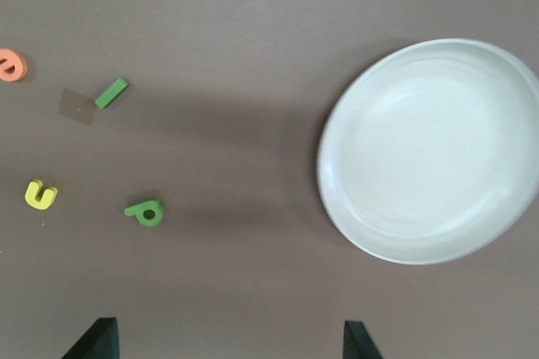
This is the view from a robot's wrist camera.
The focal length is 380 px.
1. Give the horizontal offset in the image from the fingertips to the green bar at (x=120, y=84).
10.4 cm to the left
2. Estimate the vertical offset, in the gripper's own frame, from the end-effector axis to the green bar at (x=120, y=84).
12.8 cm up
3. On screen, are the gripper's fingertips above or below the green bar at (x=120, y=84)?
below
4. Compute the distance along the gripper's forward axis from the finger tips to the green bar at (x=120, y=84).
17.1 cm
